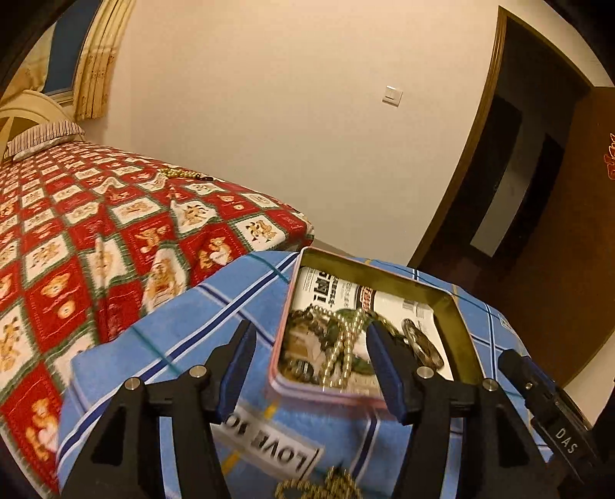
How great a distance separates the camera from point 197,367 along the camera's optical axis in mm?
75

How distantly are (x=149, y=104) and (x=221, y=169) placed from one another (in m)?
1.059

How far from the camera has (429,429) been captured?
4.8cm

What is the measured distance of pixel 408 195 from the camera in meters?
1.145

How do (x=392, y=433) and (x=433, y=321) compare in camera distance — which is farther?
(x=433, y=321)

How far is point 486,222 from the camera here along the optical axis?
7.694ft

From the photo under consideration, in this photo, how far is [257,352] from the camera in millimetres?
182

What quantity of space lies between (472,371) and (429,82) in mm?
1279

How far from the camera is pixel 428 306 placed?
0.920 feet

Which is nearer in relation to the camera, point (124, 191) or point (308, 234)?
point (124, 191)

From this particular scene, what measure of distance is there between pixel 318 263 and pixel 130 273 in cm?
21.2

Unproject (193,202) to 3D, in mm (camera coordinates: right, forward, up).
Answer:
(-195, 355, 104)

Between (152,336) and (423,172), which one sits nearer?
(152,336)

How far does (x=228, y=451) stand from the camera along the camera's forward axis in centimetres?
11.1

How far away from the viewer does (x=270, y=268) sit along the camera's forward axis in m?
0.261

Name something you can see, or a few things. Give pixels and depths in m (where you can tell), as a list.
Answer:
- pearl necklace (342,346)
- red patterned bedspread (96,246)
- beaded chain (323,484)
- green bangle (359,365)
- open pink tin (346,395): 0.129 m
- watch (421,344): 0.228 m

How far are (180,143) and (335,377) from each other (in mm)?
1860

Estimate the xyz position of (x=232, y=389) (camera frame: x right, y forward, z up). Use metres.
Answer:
(-0.029, 0.076, -0.047)
